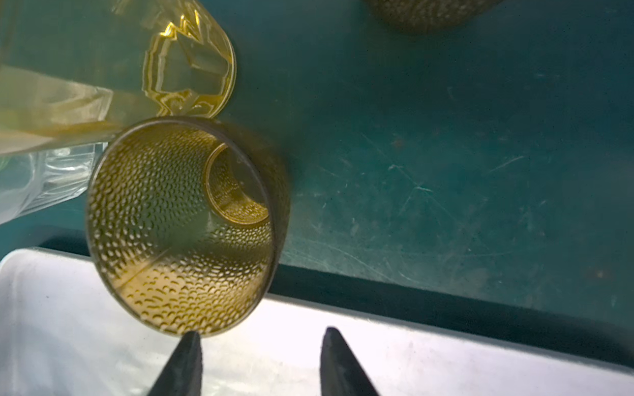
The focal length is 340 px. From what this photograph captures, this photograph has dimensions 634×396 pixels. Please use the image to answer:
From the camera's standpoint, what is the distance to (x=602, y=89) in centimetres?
16.4

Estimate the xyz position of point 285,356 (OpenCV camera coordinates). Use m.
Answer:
(-0.019, 0.080, 0.197)

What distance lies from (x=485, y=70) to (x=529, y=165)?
0.144ft

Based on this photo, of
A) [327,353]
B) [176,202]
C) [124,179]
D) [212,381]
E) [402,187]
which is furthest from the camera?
[212,381]

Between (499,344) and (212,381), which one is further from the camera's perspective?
(212,381)

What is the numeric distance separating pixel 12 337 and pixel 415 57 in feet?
1.035

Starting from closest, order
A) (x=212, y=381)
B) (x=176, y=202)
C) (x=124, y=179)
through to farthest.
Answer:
(x=124, y=179), (x=176, y=202), (x=212, y=381)

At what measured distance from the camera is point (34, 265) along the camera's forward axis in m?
0.212

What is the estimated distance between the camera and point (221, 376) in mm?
205

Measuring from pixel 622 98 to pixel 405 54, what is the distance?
0.086m

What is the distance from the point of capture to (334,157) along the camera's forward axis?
180mm

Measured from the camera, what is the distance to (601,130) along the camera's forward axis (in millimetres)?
167

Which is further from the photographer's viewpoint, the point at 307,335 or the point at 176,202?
the point at 307,335

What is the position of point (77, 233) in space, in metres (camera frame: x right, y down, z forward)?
(-0.161, 0.023, 0.207)

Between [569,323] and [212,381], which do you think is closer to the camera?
[569,323]

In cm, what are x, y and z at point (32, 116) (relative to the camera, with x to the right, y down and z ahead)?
(-6.6, -1.7, 6.8)

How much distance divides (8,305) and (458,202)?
0.299 metres

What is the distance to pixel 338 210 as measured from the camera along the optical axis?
0.604 ft

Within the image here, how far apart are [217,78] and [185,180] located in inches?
1.97

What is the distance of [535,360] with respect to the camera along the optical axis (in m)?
0.181

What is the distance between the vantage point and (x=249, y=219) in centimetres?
18.5

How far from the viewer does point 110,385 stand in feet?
0.710

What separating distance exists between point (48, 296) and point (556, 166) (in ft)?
0.989
